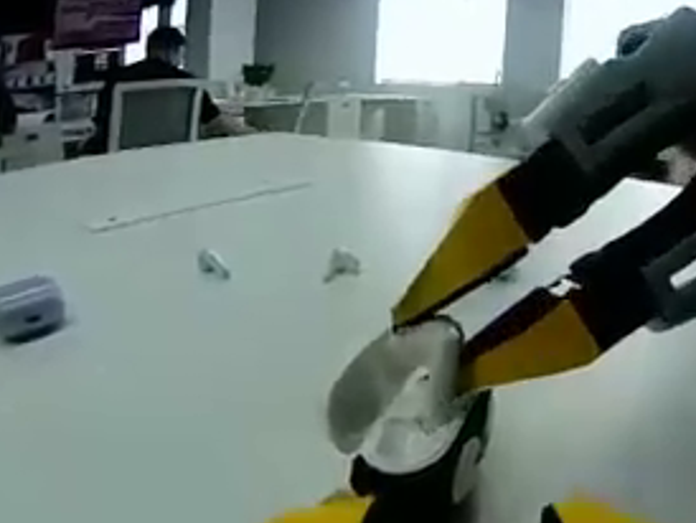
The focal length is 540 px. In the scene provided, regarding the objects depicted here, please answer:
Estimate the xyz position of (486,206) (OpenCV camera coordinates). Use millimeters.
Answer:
(36, -14, 138)

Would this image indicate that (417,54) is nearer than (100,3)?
No

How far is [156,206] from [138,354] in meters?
0.334

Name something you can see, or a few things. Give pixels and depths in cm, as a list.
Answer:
- earbud case (417, 427): 14.4 cm

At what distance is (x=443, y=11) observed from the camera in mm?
5086

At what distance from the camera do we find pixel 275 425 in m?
0.211

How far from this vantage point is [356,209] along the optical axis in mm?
551

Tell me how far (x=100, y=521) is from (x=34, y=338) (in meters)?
0.161

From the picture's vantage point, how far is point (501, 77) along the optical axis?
15.534ft

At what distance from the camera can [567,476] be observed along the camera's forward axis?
0.171 meters

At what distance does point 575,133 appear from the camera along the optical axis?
0.133m

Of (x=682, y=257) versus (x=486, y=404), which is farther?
(x=486, y=404)

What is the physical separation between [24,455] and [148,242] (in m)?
0.286

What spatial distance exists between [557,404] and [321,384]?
0.346 feet

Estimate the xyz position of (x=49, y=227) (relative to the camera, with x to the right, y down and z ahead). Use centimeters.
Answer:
(-31.6, -3.3, 49.9)

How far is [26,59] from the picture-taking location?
5.527 meters

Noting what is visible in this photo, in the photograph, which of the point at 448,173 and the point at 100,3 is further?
the point at 100,3

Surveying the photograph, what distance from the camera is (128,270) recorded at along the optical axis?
382 millimetres
